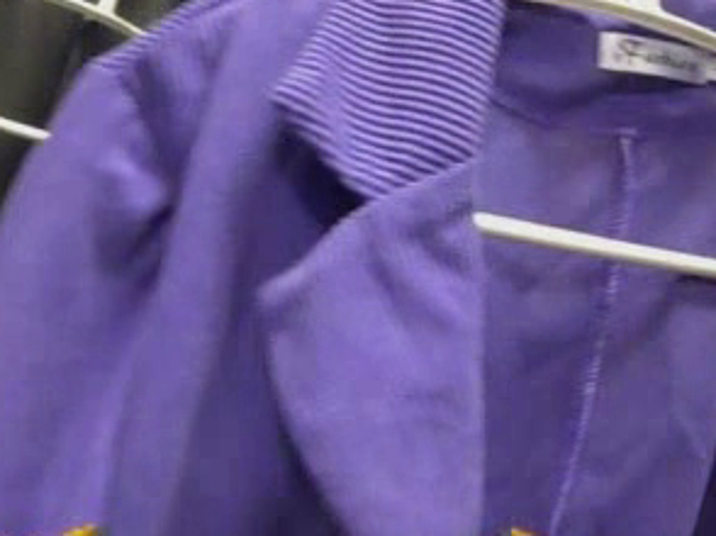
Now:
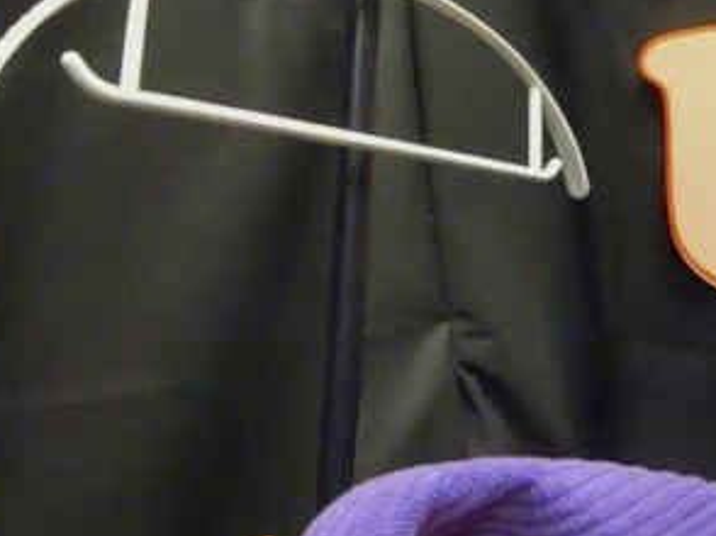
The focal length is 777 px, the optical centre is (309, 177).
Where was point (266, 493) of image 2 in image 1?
out of view
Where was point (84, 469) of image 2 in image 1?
out of view
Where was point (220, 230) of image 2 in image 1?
out of view
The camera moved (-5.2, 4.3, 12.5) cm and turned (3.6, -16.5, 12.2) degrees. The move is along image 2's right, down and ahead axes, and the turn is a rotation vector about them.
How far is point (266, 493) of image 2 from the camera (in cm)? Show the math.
Same point in image 1: out of view, so can't triangulate
Depth by eye ≈ 65.2 cm
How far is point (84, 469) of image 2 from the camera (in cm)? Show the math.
Same point in image 1: out of view, so can't triangulate
Depth by eye ≈ 49.7 cm
